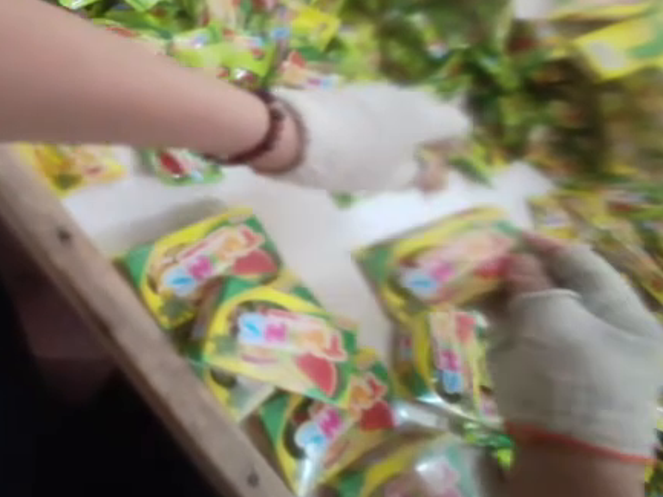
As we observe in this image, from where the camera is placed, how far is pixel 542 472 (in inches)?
11.70

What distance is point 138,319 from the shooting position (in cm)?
23.7

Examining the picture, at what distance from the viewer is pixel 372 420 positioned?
328 mm

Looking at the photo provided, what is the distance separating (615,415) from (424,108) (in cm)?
19.6

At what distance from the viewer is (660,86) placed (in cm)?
47.6

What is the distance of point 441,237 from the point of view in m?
0.303

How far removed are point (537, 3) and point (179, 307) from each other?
0.456 m

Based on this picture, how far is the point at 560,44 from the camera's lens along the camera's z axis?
46.7cm

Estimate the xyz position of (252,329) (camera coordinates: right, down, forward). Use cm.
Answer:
(-4.0, 5.2, 25.8)

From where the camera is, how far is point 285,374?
0.270 metres

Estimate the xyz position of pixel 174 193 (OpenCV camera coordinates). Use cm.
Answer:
(-9.2, -4.0, 27.9)

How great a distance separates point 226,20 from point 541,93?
0.366 meters

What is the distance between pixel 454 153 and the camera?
0.456m

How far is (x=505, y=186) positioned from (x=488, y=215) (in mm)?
210

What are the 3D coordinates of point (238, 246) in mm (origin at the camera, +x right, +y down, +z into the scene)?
(-53, 0, 285)

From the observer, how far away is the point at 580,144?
57.4 cm

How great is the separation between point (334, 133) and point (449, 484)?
0.915 feet
